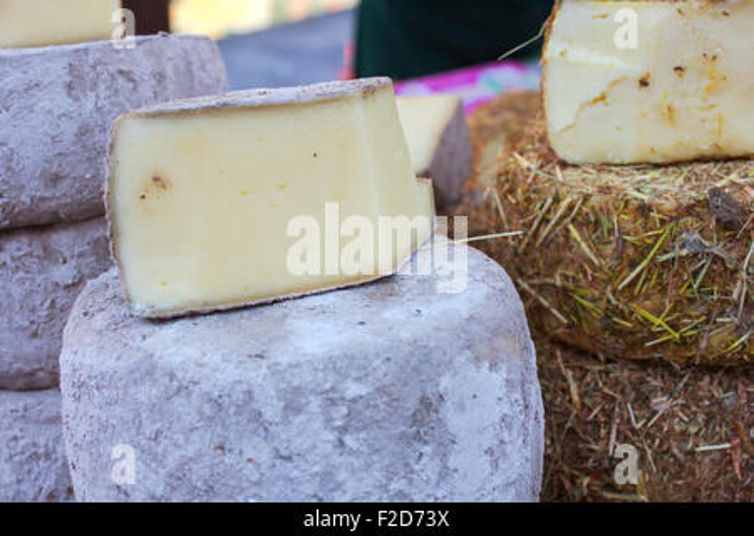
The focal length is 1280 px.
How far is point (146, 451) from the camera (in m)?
0.59
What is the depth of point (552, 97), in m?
0.78
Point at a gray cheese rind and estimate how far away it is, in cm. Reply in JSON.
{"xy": [309, 394], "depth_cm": 56.9}
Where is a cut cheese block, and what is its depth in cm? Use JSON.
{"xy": [262, 196], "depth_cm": 62.6}
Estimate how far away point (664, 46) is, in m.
0.73
